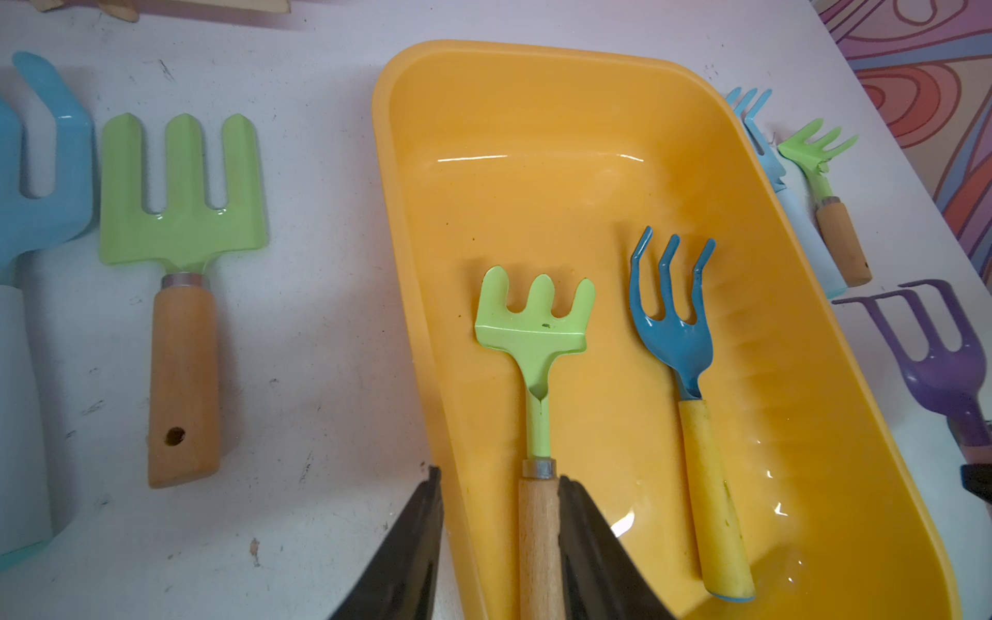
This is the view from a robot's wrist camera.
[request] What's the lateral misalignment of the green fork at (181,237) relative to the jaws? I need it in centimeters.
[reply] That's 16.3 cm to the left.
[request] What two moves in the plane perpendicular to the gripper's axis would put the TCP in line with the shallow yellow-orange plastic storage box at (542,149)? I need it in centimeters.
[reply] You'd move 3.5 cm to the right and 6.7 cm up.
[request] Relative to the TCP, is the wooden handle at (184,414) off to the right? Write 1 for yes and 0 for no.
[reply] 0
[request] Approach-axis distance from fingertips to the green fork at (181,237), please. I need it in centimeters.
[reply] The green fork at (181,237): 11.2 cm.
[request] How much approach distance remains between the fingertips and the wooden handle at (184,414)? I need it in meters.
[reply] Still 0.046 m.
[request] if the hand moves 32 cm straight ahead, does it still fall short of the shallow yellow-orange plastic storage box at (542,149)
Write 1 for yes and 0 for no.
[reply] 0
